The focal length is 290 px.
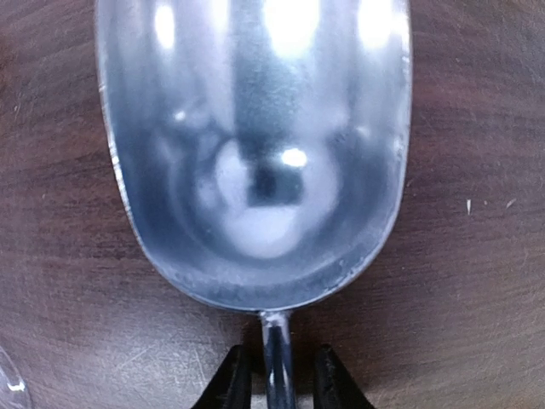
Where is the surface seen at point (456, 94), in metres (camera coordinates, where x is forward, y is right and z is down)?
(0.091, 0.069, -0.042)

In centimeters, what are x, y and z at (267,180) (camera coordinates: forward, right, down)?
(8.0, -0.2, -0.6)

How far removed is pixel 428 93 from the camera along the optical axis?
0.300 feet

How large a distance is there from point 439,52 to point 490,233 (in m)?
0.07

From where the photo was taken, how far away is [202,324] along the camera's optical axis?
0.09 meters

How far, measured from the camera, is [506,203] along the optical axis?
0.298 ft

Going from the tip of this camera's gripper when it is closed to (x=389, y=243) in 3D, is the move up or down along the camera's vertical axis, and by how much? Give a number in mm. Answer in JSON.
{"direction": "up", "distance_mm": 41}

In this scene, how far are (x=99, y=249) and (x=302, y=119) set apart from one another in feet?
0.29

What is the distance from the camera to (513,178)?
0.09m

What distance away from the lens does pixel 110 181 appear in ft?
0.31

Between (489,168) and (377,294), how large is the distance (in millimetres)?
66

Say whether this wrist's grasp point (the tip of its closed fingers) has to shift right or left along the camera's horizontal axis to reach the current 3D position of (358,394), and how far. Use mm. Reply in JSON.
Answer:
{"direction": "right", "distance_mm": 19}

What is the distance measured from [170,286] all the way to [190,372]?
36 millimetres

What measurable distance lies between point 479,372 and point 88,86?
8.22 inches

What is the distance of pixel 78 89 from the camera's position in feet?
0.31

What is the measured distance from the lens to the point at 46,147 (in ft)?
0.32

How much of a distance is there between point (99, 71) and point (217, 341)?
0.380ft

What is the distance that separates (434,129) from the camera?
0.09m

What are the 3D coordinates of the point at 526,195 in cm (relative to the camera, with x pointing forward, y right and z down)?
(9.0, 10.6, -0.3)

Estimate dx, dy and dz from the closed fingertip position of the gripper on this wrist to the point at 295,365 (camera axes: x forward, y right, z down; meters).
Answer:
(0.001, 0.005, 0.005)

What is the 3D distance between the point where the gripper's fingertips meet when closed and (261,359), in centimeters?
0.7

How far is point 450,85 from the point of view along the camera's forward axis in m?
0.09
